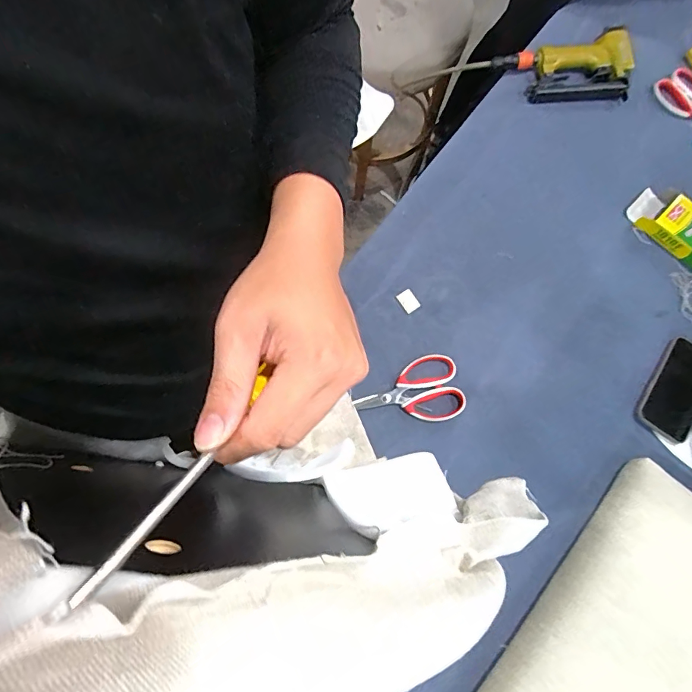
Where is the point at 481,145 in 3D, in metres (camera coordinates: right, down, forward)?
(0.257, -0.379, 0.856)

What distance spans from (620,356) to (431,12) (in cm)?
98.1

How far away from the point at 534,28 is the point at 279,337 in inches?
40.49

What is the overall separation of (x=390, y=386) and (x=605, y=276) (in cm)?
42.3

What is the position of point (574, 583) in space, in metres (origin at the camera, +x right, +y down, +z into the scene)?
(0.296, 0.308, 0.587)

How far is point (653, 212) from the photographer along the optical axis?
2.646ft

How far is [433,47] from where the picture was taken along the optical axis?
1127 millimetres

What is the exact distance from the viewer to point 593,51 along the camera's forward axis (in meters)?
0.85

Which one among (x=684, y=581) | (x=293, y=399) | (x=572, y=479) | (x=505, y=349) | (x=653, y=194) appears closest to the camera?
(x=293, y=399)

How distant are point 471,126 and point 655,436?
626mm

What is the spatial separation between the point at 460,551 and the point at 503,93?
84.6 centimetres

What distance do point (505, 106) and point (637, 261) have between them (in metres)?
0.37

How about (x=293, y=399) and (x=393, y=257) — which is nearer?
(x=293, y=399)

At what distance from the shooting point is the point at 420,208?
2.624 feet

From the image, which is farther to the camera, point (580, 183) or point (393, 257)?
point (580, 183)

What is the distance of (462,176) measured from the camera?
2.752ft

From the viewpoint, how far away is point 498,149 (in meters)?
0.85

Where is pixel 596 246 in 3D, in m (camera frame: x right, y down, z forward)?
(0.442, -0.176, 0.800)

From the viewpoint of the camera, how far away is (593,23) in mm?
912

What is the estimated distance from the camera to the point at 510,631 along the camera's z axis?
0.60 m

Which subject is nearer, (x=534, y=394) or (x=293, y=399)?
(x=293, y=399)

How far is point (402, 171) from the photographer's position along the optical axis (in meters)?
1.69

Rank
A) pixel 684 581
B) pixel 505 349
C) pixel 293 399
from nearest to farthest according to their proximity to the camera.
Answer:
1. pixel 293 399
2. pixel 684 581
3. pixel 505 349
